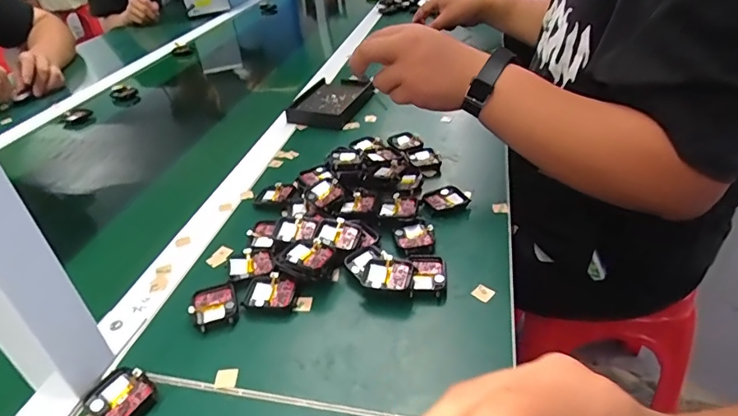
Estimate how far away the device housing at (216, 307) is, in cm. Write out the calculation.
Endpoints: (188, 313), (237, 300)
Physical size ~ 4.3 cm
Apparent size = sqrt((237 - 188)**2 + (313 - 300)**2) = 51 px
Focal length ~ 470 px
Depth = focal length * physical size / apparent size = 470 * 4.3 / 51 = 39.6 cm
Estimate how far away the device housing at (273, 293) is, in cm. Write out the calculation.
Endpoints: (246, 293), (296, 293)
Physical size ~ 4.4 cm
Apparent size = 296 - 246 = 50 px
Depth = focal length * physical size / apparent size = 470 * 4.4 / 50 = 41.4 cm
